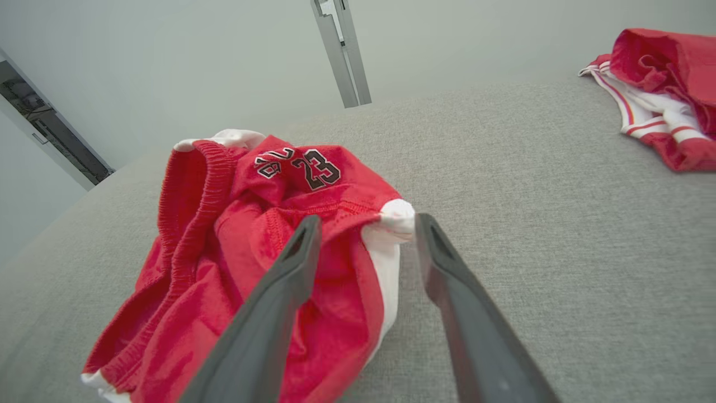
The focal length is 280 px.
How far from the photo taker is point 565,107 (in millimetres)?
268

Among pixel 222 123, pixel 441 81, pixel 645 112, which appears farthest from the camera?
pixel 222 123

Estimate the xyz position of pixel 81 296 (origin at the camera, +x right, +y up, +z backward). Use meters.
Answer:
(-0.273, -0.096, -0.262)

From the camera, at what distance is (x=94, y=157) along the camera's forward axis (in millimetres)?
1004

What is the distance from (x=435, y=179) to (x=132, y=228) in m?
0.346

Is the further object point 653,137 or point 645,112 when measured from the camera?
point 645,112

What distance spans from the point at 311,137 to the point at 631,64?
34.6 centimetres

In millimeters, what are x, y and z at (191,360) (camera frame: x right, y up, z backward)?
(-100, -97, -163)

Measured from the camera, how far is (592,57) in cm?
57.9

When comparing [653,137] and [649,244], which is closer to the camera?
[649,244]

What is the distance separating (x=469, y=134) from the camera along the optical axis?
0.273 meters

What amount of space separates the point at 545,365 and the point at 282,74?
76.4 centimetres

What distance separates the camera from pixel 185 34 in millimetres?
679

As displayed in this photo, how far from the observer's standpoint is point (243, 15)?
2.077 feet

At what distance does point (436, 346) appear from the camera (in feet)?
0.487

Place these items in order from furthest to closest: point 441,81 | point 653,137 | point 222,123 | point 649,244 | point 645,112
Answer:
point 222,123 → point 441,81 → point 645,112 → point 653,137 → point 649,244

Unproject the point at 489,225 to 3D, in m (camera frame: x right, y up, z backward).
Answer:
(0.090, -0.018, -0.189)

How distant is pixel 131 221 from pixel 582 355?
1.447ft

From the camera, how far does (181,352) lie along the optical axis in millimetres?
167

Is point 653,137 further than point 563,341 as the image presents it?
Yes

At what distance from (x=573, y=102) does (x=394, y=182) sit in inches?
7.96

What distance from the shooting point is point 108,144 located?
3.151 feet

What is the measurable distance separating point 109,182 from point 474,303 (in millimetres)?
649
